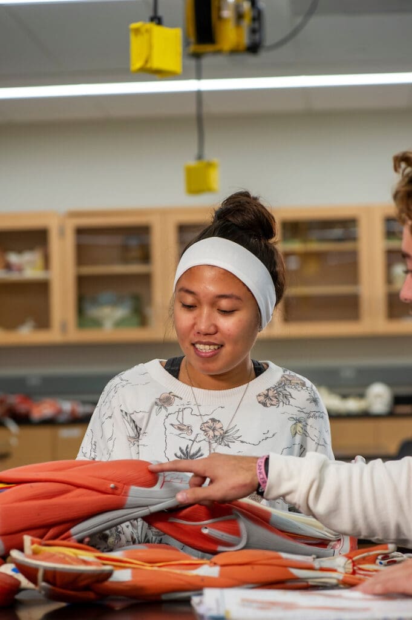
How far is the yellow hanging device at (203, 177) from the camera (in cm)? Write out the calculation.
Endpoints: (201, 159), (201, 194)
True size ~ 20.2 cm
Apparent size = 194 - 159 = 35 px
Focal length ~ 780 px
Distance = focal length * true size / apparent size = 780 * 20.2 / 35 = 450.2 cm
